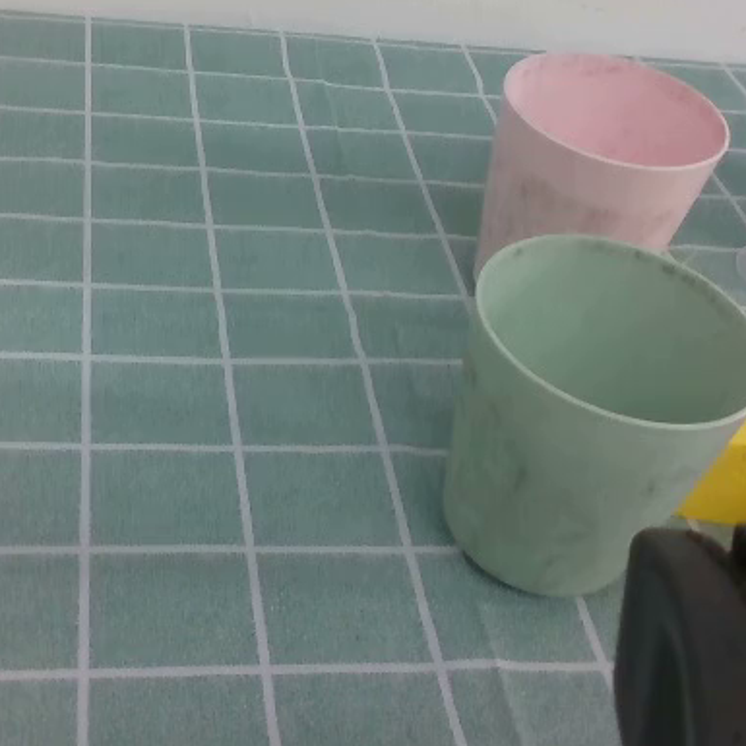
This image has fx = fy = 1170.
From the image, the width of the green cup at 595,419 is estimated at 74 mm.
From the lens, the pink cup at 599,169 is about 402 mm away.
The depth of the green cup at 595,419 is 300 mm.
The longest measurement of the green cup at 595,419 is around 107 mm.
